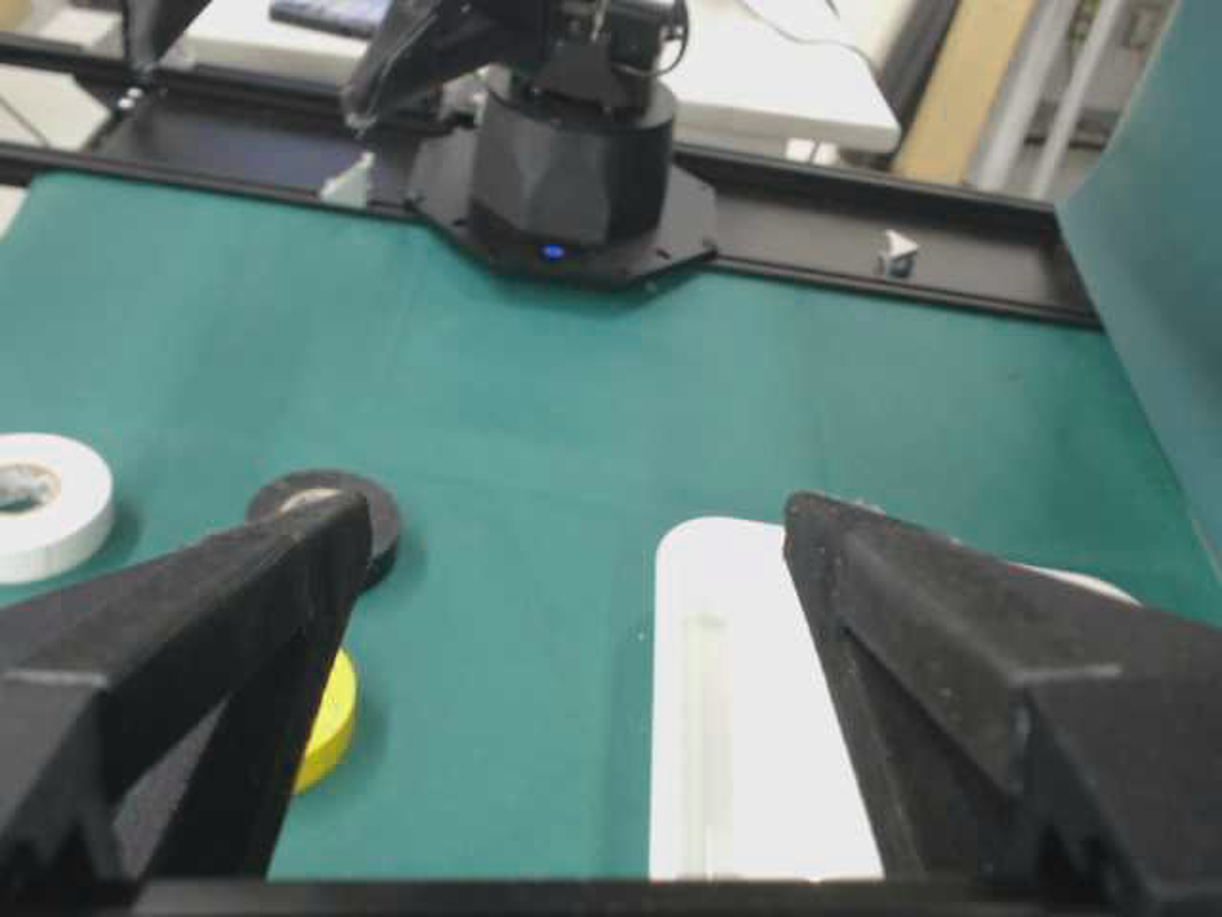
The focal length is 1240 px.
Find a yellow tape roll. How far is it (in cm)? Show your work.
Location: (333, 730)
Edges: (316, 782), (353, 668)
Size in pixels = √((353 − 316)² + (782 − 668)²) = 120 px
Real size ≈ 4.3 cm
Depth = focal length × real size / size in pixels = 1240 × 4.3 / 120 = 44.4 cm
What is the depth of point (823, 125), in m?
1.340
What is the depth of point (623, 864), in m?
0.440
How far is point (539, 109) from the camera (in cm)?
72.6
